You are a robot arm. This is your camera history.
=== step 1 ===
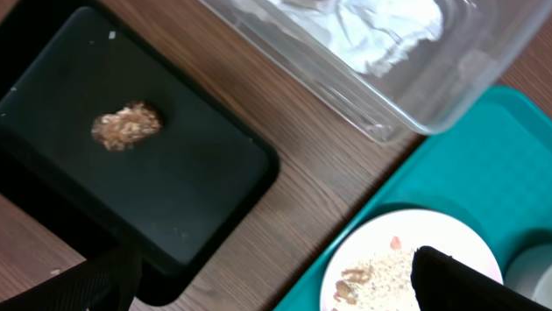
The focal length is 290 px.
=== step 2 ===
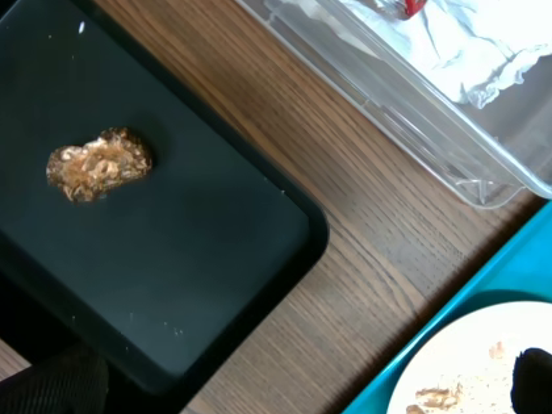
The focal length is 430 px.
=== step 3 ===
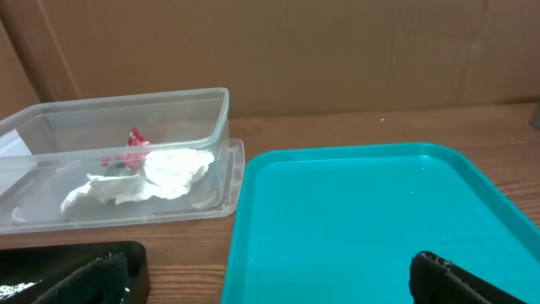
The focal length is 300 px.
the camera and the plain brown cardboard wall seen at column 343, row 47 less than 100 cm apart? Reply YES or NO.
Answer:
YES
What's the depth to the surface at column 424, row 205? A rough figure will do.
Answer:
Roughly 35 cm
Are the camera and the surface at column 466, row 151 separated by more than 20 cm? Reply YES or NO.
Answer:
YES
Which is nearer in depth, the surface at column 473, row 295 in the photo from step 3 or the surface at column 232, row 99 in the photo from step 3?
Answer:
The surface at column 473, row 295 in the photo from step 3
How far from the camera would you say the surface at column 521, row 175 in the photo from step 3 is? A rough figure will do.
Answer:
Roughly 38 cm
